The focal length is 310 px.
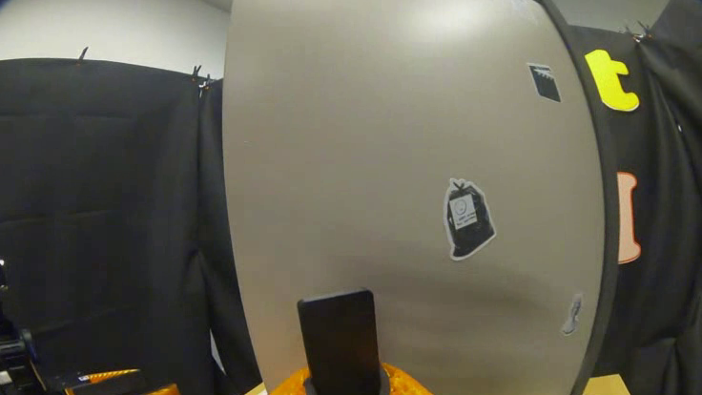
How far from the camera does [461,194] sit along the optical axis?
0.134m

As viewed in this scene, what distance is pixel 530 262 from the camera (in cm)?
12.3

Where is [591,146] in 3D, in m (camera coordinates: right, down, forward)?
(0.121, -0.035, 0.118)

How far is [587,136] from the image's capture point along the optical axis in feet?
0.391

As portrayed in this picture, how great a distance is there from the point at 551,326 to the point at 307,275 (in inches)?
5.23

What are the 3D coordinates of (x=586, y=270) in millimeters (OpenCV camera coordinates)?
(119, 36, 116)

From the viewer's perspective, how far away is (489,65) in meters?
0.132

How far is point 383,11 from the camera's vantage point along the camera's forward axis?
14.6 cm

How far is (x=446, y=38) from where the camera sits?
137mm

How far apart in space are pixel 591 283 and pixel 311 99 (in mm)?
183

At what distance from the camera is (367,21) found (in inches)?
5.86

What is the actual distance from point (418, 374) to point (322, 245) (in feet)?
0.310

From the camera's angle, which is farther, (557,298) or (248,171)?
(248,171)

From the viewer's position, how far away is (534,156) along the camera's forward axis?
0.125 meters

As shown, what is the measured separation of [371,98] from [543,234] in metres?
0.111

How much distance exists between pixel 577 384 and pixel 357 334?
145 millimetres

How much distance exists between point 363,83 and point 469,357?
169 mm

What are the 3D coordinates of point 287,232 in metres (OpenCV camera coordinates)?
(-0.033, 0.020, 0.154)

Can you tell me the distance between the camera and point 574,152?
0.121 m
